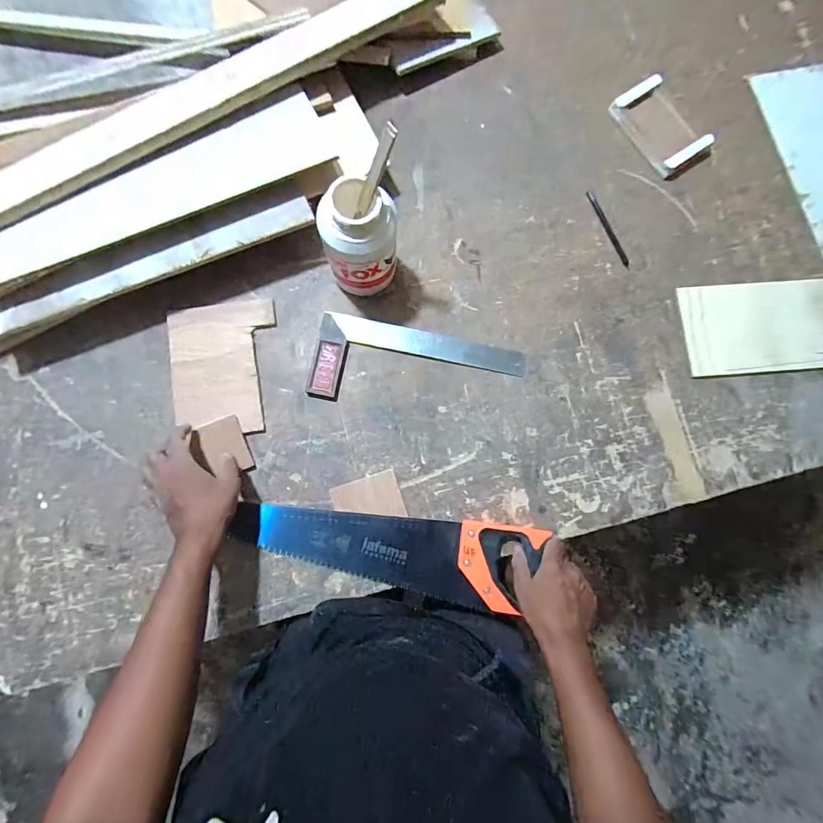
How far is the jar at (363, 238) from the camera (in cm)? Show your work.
Opposite edges: (356, 177), (356, 296)
Actual size ≈ 15.7 cm
Apparent size = 296 - 177 = 119 px
Focal length ≈ 420 px
Depth = focal length * actual size / apparent size = 420 * 15.7 / 119 = 55.4 cm
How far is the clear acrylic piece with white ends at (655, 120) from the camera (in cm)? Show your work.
Opposite edges: (629, 89), (691, 164)
Actual size ≈ 15.7 cm
Apparent size = sqrt((691 - 629)^2 + (164 - 89)^2) = 97 px
Depth = focal length * actual size / apparent size = 420 * 15.7 / 97 = 68.0 cm
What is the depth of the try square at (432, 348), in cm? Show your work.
Opposite edges: (320, 329), (524, 373)
Actual size ≈ 30.3 cm
Apparent size = sqrt((524 - 320)^2 + (373 - 329)^2) = 209 px
Depth = focal length * actual size / apparent size = 420 * 30.3 / 209 = 60.9 cm
